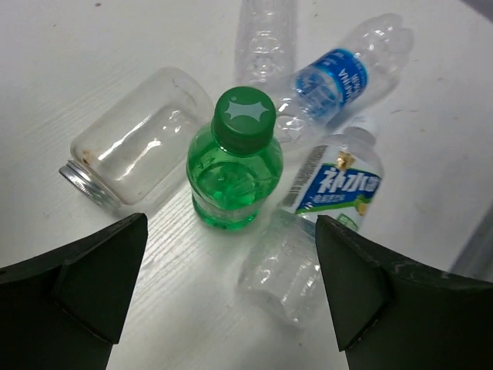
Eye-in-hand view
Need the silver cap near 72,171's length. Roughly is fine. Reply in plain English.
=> It comes to about 5 centimeters.
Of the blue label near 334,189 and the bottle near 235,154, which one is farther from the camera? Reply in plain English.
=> Probably the blue label.
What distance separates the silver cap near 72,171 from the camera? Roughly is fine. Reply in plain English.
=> Roughly 22 centimeters from the viewpoint.
